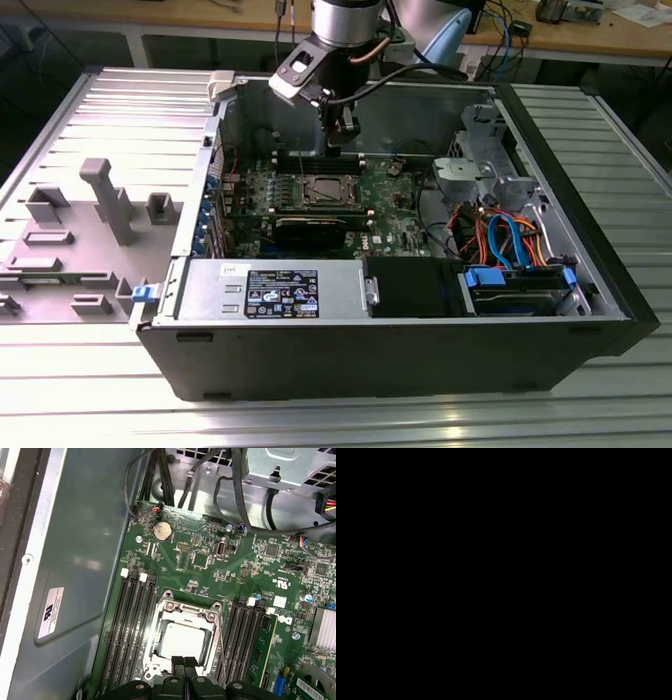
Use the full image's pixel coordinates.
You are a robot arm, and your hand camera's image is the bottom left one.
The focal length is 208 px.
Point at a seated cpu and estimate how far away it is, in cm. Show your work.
Pixel: (181, 639)
Edges: (163, 638), (202, 648)
Span in the image = √((202 − 163)² + (648 − 638)²) = 40 px
Actual span ≈ 4.4 cm
Distance from the camera = focal length × actual span / span in the image = 208 × 4.4 / 40 = 22.9 cm
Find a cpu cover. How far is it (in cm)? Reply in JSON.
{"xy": [190, 607], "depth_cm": 22.7}
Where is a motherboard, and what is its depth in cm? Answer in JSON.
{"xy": [210, 561], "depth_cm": 23.2}
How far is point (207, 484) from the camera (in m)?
0.246
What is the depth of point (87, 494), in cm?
13.4
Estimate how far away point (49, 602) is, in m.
0.122
